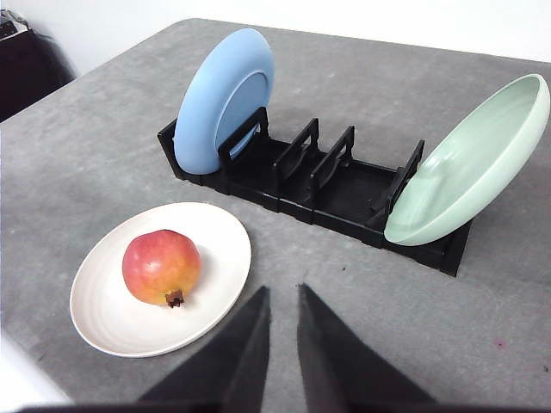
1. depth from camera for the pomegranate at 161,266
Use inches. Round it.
around 15 inches
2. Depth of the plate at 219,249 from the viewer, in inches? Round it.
around 18 inches
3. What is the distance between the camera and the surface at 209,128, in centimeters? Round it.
around 45 centimeters
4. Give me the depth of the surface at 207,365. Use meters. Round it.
around 0.08 meters
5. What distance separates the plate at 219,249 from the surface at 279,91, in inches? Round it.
around 15 inches
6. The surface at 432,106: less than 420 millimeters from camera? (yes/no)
no
